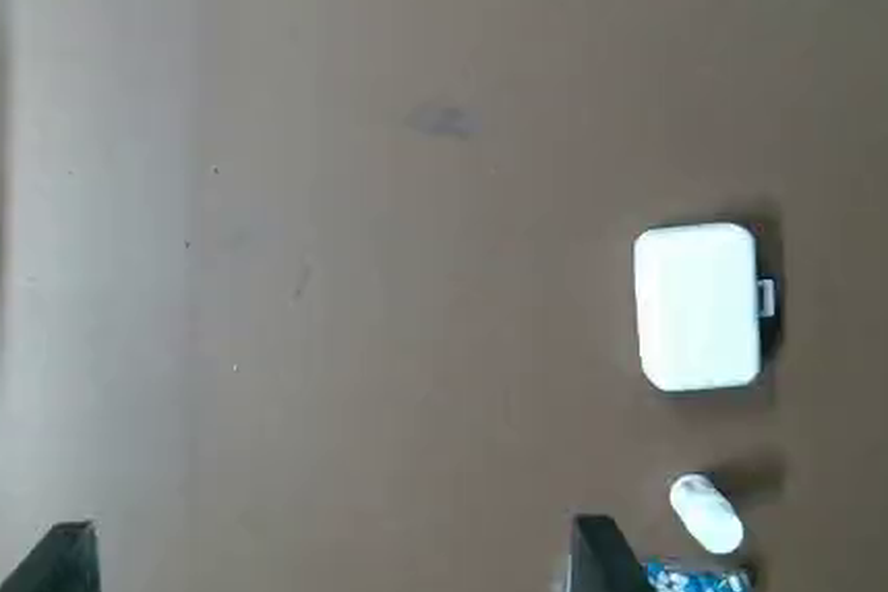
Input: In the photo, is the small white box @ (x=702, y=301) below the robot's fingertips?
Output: no
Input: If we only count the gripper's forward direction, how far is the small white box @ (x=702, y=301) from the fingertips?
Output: 36.4cm
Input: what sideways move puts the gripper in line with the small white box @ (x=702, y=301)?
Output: right: 21.3cm
